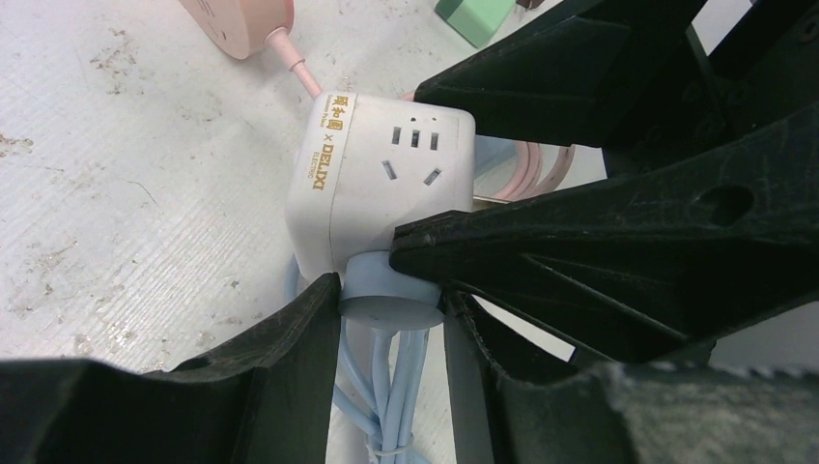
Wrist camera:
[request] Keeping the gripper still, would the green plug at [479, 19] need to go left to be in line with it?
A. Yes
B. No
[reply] A. Yes
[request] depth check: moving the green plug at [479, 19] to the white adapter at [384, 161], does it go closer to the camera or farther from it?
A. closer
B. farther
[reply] A. closer
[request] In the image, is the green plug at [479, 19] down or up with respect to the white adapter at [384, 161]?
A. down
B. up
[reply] B. up
